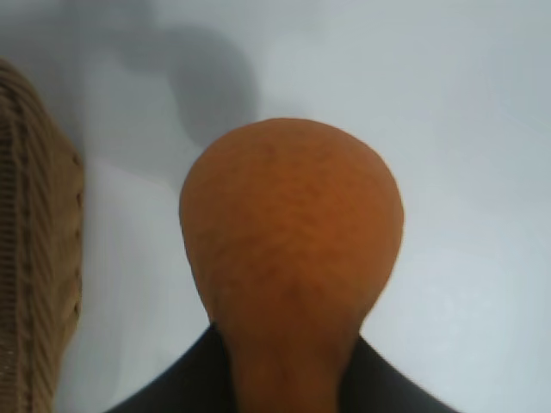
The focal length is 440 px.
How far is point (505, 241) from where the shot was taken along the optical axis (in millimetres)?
243

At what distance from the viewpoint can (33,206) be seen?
0.168 m

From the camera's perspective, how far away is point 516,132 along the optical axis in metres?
0.233

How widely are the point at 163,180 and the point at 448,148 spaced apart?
0.161 metres

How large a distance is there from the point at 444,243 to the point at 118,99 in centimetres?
20.2

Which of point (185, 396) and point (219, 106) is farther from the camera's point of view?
point (219, 106)

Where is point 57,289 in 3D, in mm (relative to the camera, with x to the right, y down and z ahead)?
(-94, 39, 186)

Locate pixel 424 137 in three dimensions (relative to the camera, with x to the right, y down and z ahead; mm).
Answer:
(79, -33, 237)

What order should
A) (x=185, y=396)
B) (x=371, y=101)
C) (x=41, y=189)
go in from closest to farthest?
(x=185, y=396), (x=41, y=189), (x=371, y=101)

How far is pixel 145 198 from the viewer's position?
25.6 centimetres

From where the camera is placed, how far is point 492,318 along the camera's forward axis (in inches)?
9.85

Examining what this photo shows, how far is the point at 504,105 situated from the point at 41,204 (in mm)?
226

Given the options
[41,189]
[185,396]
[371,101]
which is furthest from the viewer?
[371,101]

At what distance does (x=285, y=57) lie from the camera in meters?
0.236

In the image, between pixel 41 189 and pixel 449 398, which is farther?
pixel 449 398

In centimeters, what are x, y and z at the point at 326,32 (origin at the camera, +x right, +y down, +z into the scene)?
(2.5, -8.8, 23.2)

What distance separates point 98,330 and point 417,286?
196mm

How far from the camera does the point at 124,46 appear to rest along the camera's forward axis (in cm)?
24.3

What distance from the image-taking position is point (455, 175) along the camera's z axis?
23.9 cm

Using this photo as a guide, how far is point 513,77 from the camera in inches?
9.02

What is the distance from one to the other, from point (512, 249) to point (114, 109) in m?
0.237

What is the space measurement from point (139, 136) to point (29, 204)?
0.303 ft

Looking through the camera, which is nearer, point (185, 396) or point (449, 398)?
point (185, 396)
